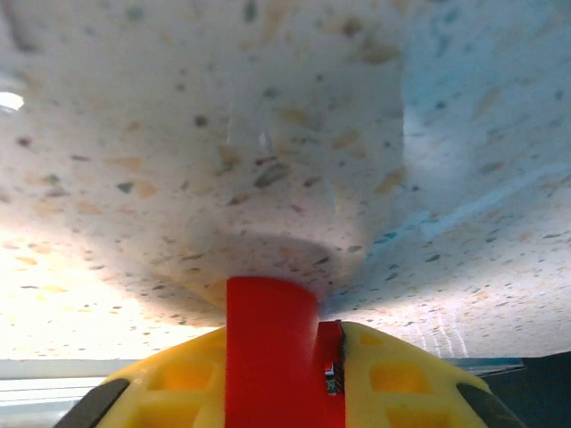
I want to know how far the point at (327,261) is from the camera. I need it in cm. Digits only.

6.5

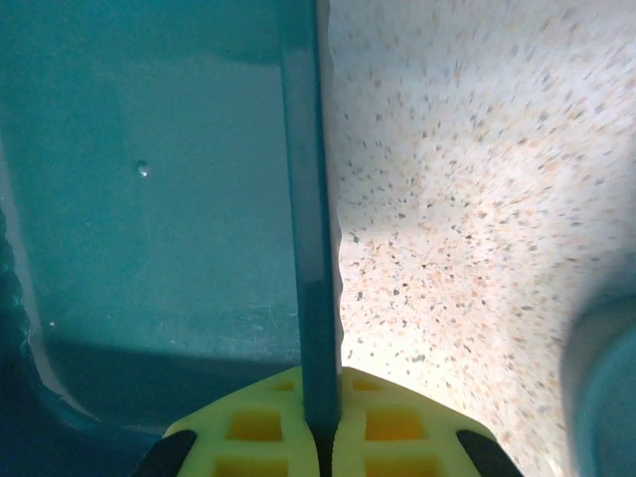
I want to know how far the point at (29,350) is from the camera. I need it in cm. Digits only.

18.0

